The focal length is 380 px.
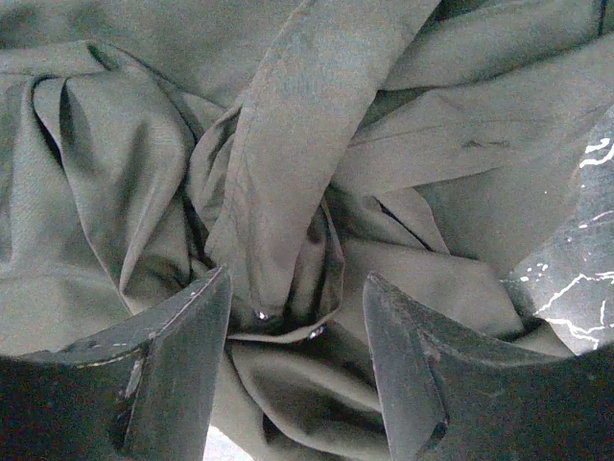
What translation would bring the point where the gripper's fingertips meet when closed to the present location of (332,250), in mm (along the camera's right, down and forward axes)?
(18, -10, 43)

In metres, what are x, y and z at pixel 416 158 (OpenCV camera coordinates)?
(0.056, -0.035, 0.180)

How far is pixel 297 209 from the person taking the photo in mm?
166

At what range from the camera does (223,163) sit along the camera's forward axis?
0.595 feet

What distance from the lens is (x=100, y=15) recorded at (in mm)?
178

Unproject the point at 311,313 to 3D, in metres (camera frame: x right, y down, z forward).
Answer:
(0.006, 0.044, 0.207)

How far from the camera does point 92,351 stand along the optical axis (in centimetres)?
7.1

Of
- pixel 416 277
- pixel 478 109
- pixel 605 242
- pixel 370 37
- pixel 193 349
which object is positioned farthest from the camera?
pixel 605 242

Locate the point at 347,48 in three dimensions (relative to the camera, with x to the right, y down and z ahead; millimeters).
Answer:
(18, -69, 139)

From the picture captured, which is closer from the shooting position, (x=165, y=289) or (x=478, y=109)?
(x=478, y=109)

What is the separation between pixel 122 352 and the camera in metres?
0.07

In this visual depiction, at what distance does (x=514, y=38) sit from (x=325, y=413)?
21.2cm

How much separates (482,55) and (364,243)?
9.6 centimetres

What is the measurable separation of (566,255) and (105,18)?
28.0 centimetres

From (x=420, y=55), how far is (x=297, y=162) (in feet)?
0.23

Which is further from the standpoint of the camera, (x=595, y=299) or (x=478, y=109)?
(x=595, y=299)

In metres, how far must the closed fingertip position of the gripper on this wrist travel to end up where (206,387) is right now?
0.05

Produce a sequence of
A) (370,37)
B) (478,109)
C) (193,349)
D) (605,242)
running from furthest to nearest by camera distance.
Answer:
(605,242) > (478,109) > (370,37) > (193,349)

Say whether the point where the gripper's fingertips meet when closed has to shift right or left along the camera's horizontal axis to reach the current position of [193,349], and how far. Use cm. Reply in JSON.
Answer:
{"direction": "left", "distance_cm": 2.6}

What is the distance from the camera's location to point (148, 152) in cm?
16.5

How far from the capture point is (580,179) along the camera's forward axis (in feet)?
0.67

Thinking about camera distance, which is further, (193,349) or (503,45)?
(503,45)

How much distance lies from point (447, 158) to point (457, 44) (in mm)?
50

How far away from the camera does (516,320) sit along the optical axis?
205 millimetres

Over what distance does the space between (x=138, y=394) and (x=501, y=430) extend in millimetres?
59

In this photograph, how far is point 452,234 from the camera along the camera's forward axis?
20.4 cm

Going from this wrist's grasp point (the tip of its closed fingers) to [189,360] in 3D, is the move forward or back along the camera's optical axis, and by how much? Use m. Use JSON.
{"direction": "back", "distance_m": 0.053}
